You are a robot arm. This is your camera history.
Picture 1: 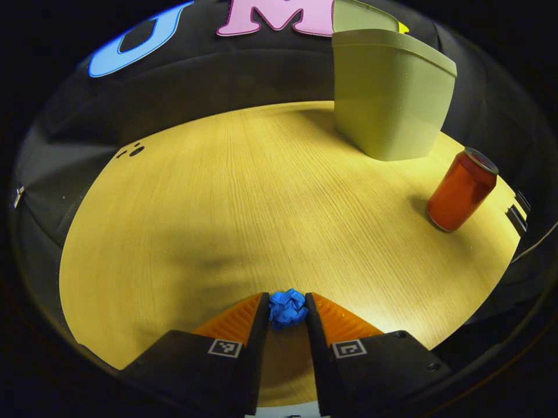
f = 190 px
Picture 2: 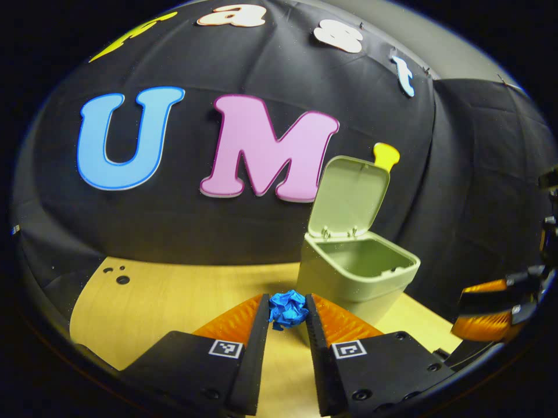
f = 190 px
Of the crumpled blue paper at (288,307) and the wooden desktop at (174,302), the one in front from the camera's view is the crumpled blue paper.
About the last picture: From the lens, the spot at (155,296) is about 39.8 centimeters away.
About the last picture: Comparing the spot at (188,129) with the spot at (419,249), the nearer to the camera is the spot at (188,129).
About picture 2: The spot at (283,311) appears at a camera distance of 11.0 centimeters.
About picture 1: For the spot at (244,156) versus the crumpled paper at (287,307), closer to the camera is the crumpled paper at (287,307).
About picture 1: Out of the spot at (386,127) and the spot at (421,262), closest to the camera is the spot at (421,262).
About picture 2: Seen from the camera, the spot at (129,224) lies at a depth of 42.4 centimeters.
